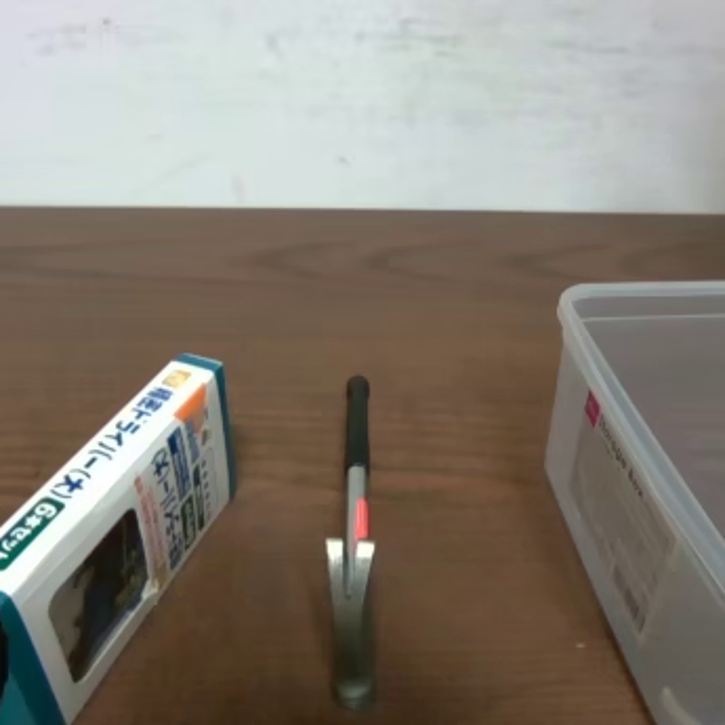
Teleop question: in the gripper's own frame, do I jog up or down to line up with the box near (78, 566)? Down.
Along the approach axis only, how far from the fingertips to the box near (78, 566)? 9.7 centimeters.
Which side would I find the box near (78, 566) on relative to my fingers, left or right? Left.
